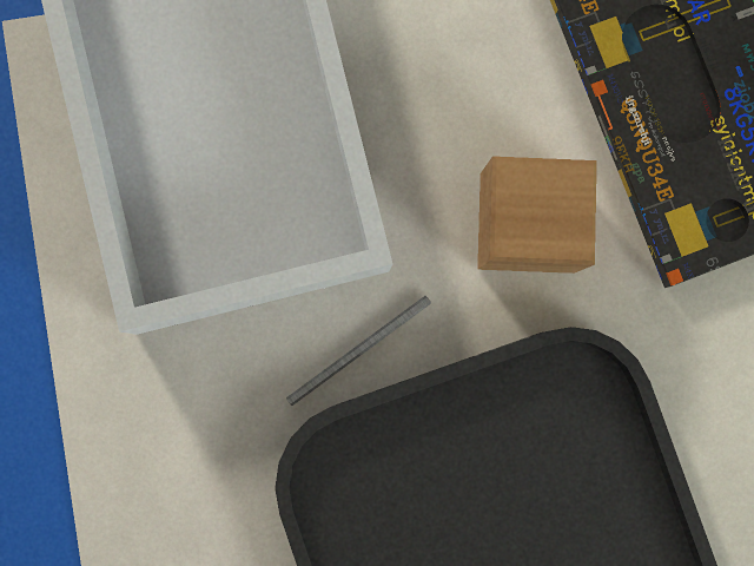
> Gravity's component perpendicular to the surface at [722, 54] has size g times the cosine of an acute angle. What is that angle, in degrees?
approximately 0°
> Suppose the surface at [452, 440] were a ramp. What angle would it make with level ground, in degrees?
approximately 0°
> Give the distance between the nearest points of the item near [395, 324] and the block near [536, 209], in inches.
approximately 1 inch
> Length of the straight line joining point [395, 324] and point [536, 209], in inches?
approximately 3 inches
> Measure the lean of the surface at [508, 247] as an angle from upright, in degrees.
approximately 90°
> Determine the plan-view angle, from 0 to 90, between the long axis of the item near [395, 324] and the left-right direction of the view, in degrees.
approximately 36°
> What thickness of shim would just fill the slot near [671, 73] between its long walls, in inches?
approximately 1 inch
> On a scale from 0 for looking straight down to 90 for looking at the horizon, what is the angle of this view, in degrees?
approximately 5°
